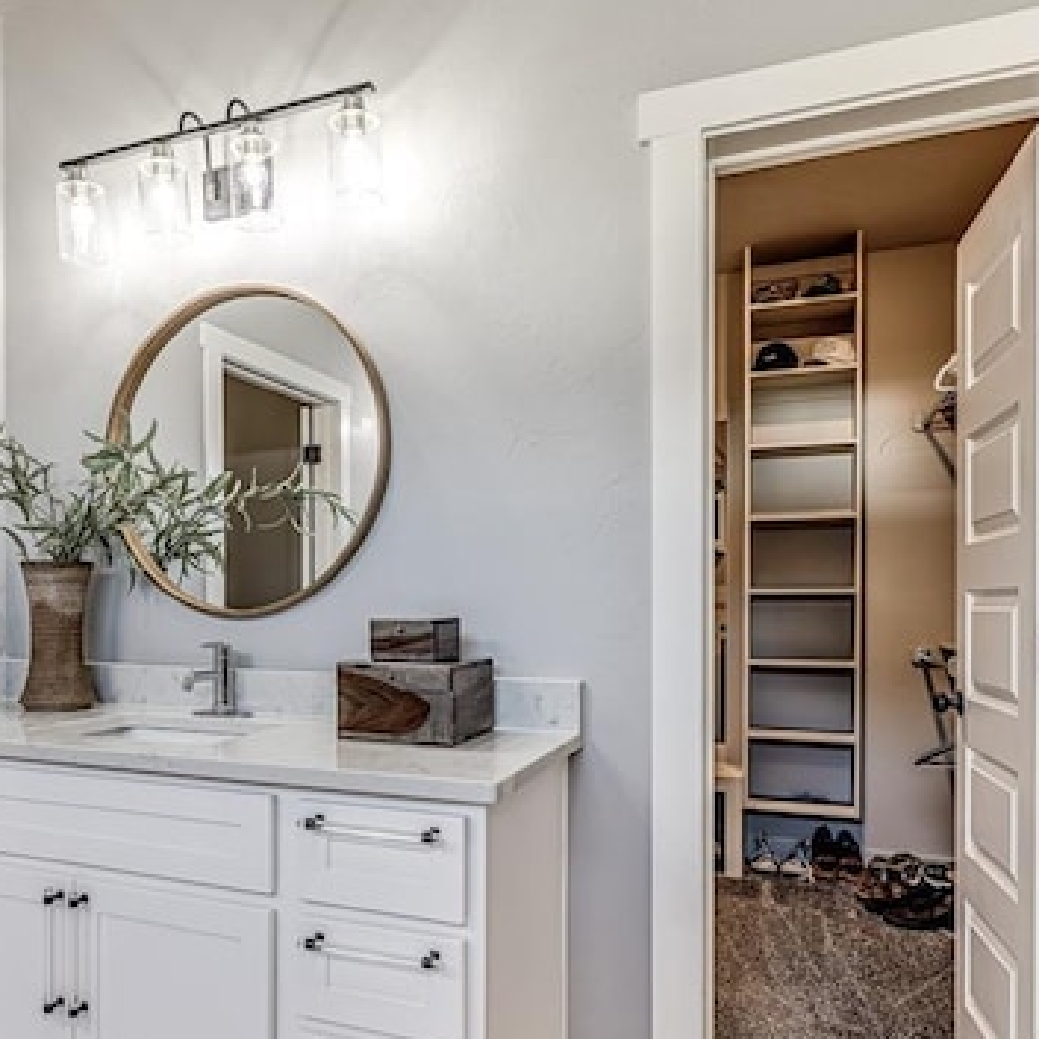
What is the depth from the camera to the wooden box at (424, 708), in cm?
174.0
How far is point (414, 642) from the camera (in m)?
1.818
